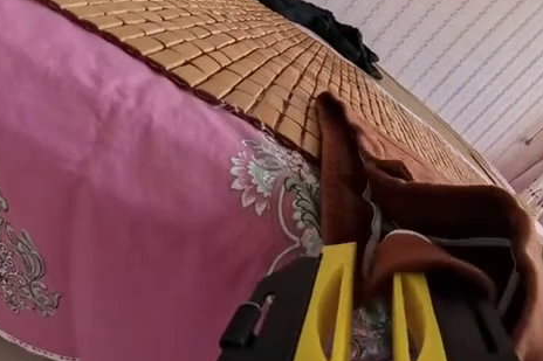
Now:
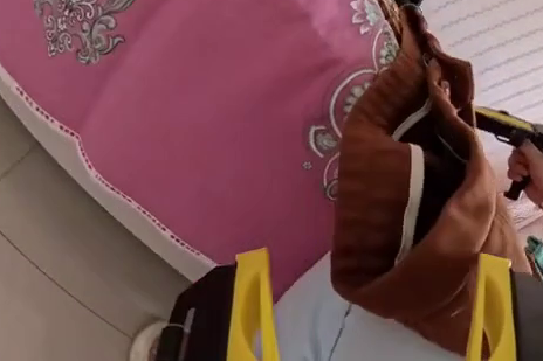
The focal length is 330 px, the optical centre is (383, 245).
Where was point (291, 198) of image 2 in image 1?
out of view
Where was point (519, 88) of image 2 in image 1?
[492, 71]
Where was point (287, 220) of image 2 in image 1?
out of view
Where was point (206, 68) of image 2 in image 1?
[138, 309]
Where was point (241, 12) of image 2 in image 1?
[131, 255]
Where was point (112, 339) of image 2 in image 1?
out of view
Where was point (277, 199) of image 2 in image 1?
out of view
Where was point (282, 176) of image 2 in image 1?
out of view
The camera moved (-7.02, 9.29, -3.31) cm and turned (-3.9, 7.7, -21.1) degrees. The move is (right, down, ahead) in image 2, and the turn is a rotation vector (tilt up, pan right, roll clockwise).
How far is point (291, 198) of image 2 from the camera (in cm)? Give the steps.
Same point in image 1: out of view, so can't triangulate
Depth ≈ 28.5 cm
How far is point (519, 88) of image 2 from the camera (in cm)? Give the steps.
Same point in image 1: (492, 71)
Lens distortion: too large to triangulate
Depth ≈ 202.0 cm
